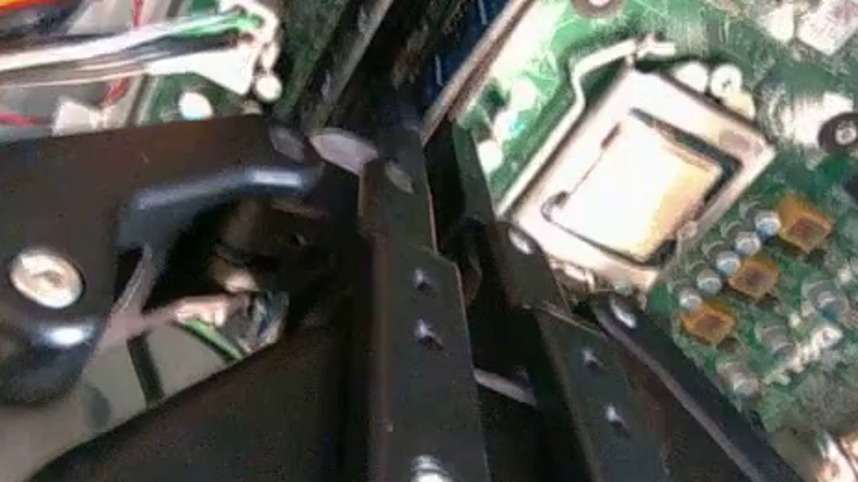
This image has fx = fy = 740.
Input: Am I right that the processor socket at <656, 162> is wider than 3 centimetres?
Output: Yes.
